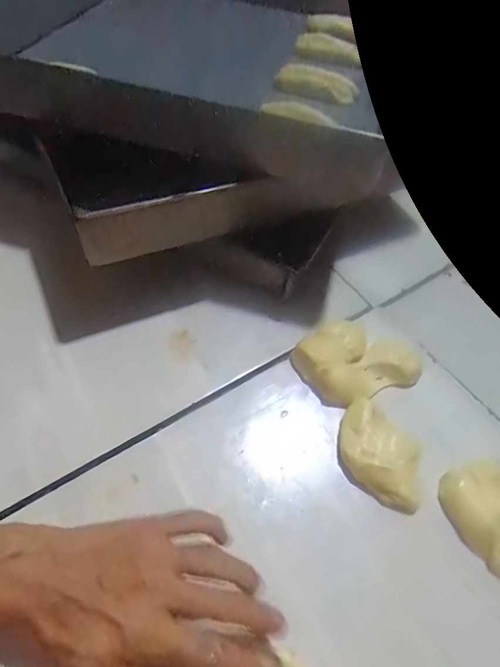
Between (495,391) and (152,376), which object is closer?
(495,391)

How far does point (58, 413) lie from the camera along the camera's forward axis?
1.790 feet

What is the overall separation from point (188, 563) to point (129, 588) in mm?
38

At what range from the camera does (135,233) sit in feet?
1.202

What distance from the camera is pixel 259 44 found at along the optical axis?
0.718 metres

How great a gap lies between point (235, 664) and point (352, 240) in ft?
1.524

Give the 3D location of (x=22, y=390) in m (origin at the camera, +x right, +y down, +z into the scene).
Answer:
(-0.285, 0.071, 0.509)

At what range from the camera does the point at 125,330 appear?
529 mm

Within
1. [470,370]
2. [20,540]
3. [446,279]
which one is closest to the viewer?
[20,540]

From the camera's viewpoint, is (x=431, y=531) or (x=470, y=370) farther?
(x=470, y=370)

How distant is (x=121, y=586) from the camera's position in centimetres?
24.4

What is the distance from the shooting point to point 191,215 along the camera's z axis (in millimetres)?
377

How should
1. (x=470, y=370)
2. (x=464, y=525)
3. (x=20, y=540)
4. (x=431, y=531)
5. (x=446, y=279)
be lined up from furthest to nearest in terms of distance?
(x=446, y=279) > (x=470, y=370) > (x=431, y=531) > (x=464, y=525) > (x=20, y=540)

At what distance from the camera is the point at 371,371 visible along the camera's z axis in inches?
16.02

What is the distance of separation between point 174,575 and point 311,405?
0.191m

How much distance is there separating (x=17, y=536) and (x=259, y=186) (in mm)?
345

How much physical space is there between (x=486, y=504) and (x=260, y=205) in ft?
1.114

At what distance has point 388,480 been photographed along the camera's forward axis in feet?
1.098

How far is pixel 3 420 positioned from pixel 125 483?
276 mm

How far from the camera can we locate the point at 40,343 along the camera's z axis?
1.617ft

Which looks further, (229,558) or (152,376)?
(152,376)

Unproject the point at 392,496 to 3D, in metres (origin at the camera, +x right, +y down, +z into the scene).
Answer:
(0.118, 0.135, 0.336)

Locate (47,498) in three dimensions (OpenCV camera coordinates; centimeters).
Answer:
(-15.9, 13.0, 31.9)
